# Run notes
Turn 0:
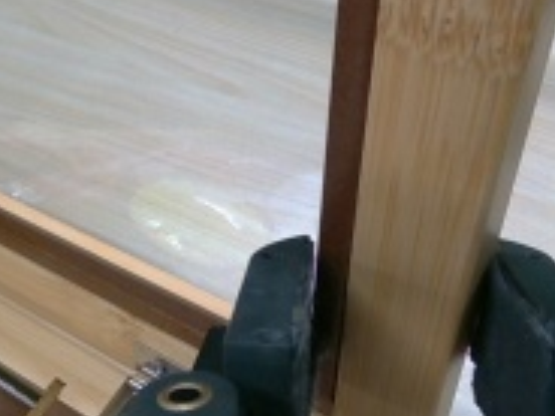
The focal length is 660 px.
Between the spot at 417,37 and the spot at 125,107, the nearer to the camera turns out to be the spot at 417,37.
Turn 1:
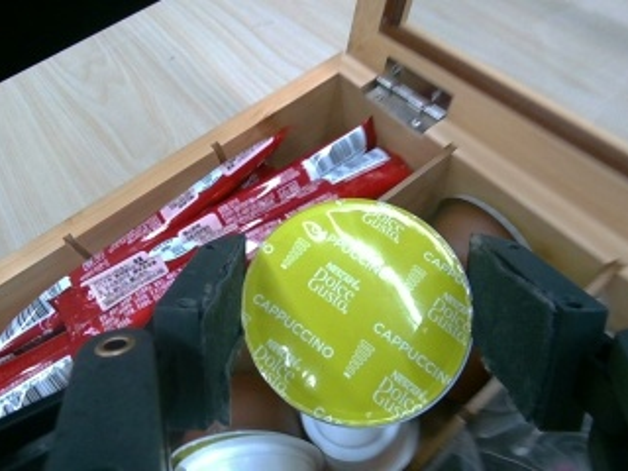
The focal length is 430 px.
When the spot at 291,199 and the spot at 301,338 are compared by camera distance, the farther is the spot at 291,199.
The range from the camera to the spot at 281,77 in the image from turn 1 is 32 cm.
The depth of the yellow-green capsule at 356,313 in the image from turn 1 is 8 cm.
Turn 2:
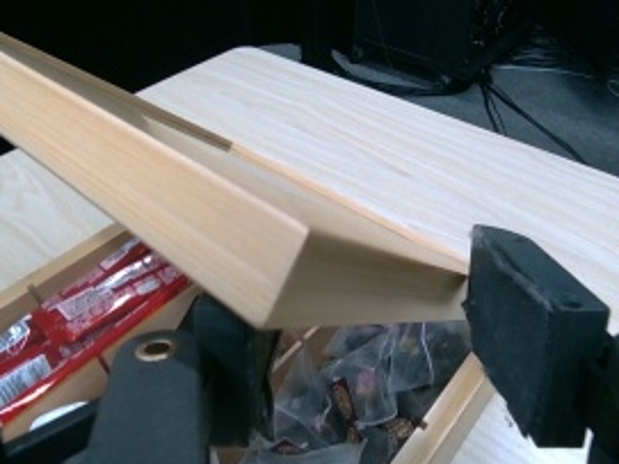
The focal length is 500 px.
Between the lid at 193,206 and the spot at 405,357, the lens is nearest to the lid at 193,206.
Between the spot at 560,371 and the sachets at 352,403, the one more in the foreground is the spot at 560,371.
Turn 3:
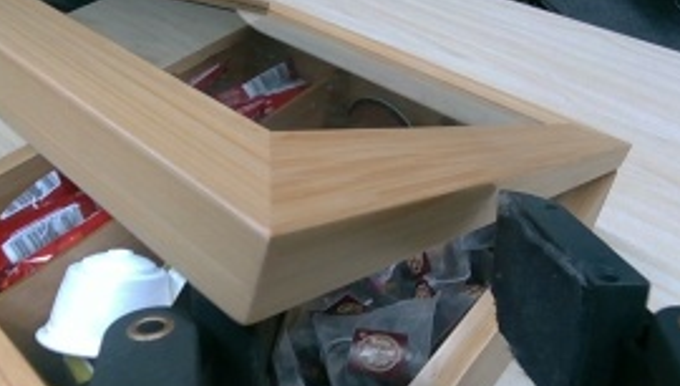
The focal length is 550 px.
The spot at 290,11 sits 36 cm from the camera.
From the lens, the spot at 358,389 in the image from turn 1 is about 8 cm away.
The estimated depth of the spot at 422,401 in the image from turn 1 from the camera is 8 cm.
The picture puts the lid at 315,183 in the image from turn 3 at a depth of 8 cm.
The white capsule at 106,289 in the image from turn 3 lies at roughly 20 cm from the camera.
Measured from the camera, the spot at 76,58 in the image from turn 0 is 35 cm away.
